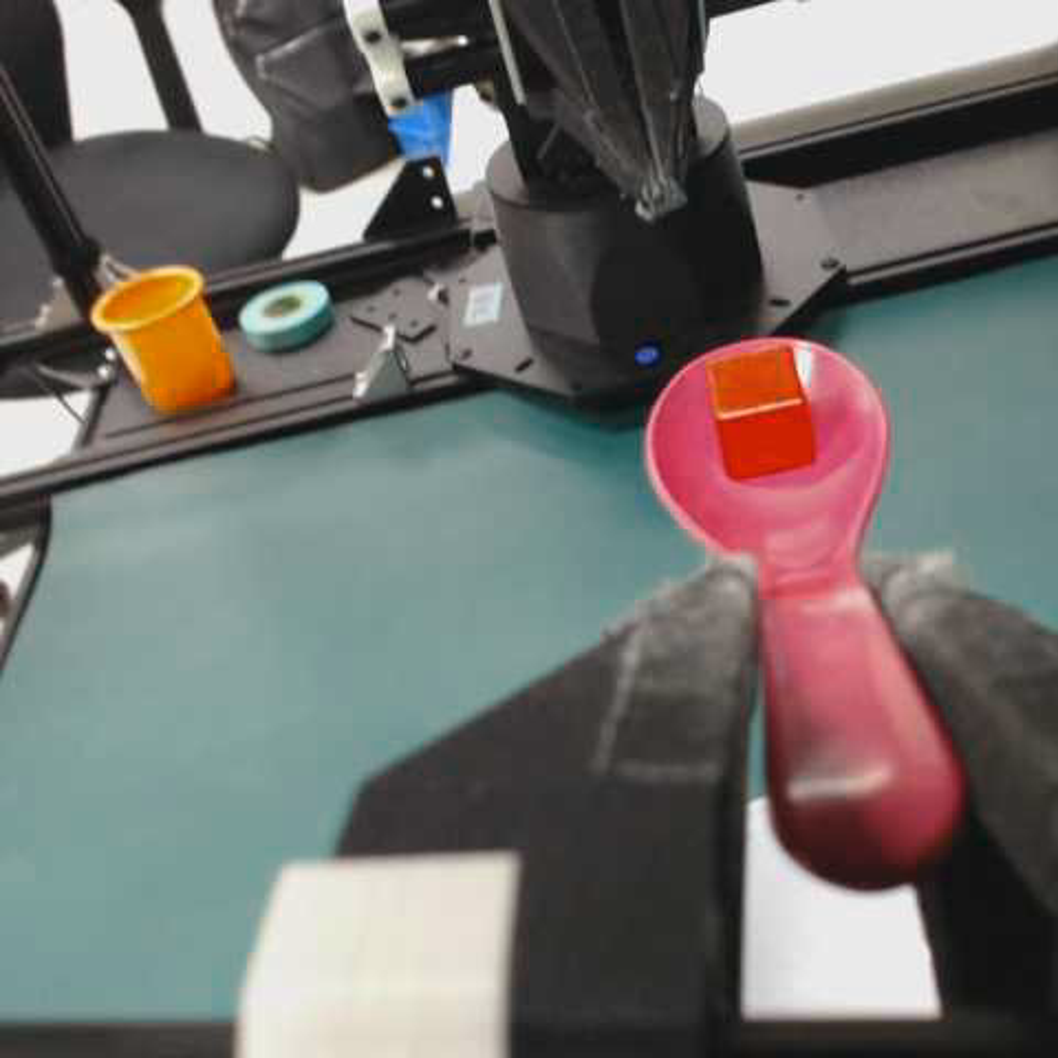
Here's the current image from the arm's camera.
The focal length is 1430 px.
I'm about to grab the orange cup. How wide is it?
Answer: about 4.9 cm
